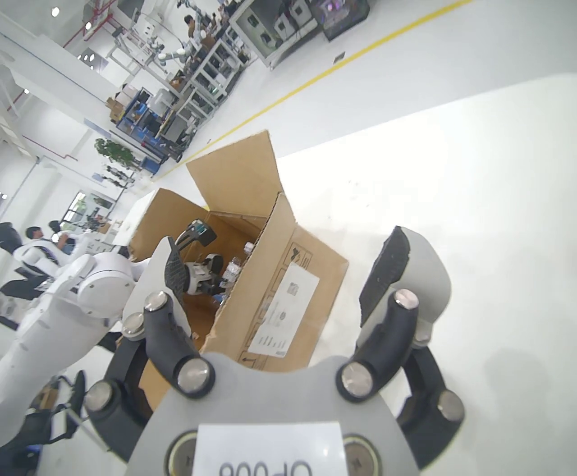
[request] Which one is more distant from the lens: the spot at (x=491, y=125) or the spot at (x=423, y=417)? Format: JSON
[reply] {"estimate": "spot at (x=491, y=125)"}
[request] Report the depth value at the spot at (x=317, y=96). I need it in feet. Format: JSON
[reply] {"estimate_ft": 7.1}
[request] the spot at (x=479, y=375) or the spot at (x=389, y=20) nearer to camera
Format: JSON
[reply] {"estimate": "spot at (x=479, y=375)"}
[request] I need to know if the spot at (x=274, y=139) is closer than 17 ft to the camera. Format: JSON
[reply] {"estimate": true}
